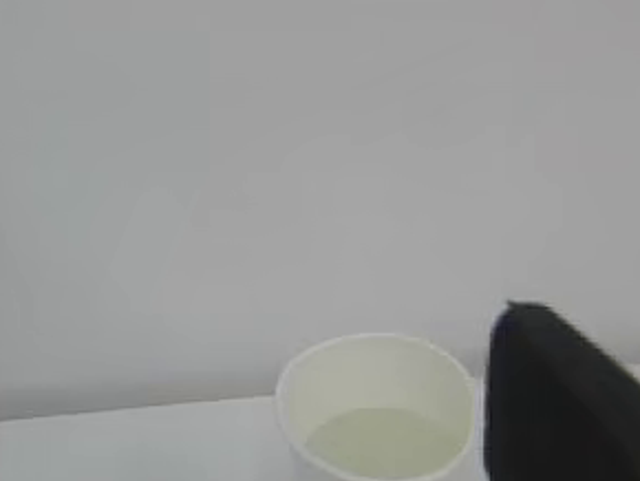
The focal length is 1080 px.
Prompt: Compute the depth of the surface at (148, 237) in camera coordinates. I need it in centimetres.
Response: About 59.9 cm.

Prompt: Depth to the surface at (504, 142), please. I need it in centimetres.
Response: About 58.4 cm.

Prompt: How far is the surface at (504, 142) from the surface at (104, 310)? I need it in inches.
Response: About 9.6 in.

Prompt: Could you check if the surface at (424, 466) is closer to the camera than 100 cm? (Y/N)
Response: Y.

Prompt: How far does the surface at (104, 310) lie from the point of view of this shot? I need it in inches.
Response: About 24.7 in.

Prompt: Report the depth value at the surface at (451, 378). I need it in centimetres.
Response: About 46.7 cm.

